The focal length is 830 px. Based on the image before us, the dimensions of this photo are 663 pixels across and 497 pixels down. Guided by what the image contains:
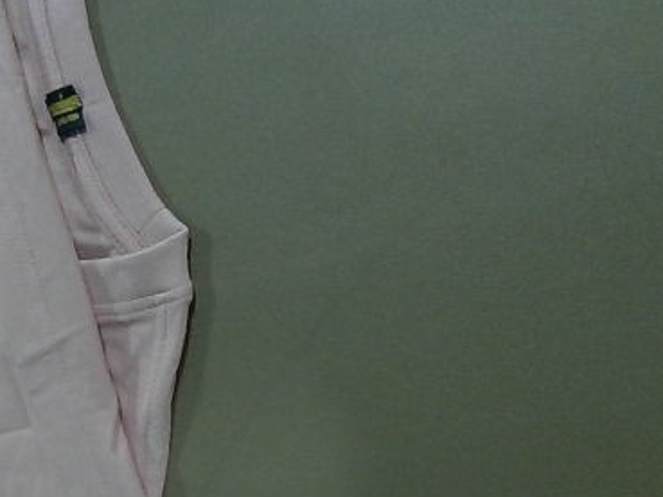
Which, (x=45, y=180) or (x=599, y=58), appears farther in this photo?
(x=45, y=180)

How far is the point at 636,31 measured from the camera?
0.268m

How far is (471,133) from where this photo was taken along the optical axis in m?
0.275

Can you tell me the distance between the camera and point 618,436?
0.263m

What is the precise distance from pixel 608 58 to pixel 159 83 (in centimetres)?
15.1

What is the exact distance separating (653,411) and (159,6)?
8.44 inches

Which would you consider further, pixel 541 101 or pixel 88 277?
pixel 88 277

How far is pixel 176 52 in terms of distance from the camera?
0.294 meters

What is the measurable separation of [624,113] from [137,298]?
0.568 ft

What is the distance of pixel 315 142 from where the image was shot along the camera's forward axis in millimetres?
284

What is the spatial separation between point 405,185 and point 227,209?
0.062 m

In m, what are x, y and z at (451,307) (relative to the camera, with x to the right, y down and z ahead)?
(0.039, 0.019, 0.274)

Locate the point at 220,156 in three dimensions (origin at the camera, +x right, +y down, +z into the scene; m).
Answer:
(-0.039, -0.032, 0.289)

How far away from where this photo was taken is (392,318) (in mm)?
277

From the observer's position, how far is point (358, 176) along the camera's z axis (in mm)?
281

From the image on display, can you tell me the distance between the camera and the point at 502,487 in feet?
0.880

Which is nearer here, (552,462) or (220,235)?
(552,462)

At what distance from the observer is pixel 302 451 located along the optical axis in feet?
0.916

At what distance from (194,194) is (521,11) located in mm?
125

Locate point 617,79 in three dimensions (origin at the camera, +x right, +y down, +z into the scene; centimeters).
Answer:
(9.0, -5.3, 26.8)

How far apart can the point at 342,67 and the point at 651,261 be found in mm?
118
